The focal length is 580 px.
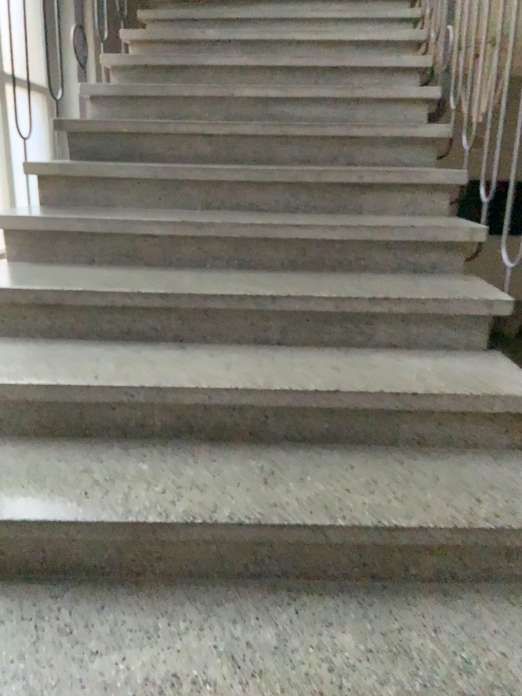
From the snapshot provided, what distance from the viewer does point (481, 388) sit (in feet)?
4.61

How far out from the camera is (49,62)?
2.39 meters

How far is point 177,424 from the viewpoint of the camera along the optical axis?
4.77 ft

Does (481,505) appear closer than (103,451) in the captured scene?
Yes

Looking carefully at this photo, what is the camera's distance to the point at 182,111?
102 inches

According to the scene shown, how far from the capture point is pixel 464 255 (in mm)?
1865

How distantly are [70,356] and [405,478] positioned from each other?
0.92 metres

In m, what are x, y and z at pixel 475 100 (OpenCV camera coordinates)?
(0.76, -0.85, 2.06)

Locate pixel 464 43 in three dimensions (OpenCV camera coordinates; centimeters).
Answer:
(78, -113, 223)

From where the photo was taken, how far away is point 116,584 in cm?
120

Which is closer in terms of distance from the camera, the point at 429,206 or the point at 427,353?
the point at 427,353

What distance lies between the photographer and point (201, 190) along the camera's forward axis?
220cm

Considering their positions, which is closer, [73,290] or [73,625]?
[73,625]

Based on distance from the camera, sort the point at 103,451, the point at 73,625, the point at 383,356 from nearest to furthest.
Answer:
the point at 73,625, the point at 103,451, the point at 383,356

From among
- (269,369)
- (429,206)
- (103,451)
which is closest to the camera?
(103,451)

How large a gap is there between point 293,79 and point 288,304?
63.8 inches

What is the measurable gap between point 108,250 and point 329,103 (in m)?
1.30

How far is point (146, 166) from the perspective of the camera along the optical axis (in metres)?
2.27

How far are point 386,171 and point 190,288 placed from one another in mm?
919

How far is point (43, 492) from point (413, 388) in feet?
2.85

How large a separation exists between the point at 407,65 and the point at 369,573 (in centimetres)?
236

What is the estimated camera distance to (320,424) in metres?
1.44

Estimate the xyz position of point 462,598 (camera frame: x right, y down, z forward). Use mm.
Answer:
(409, 521, 1180)
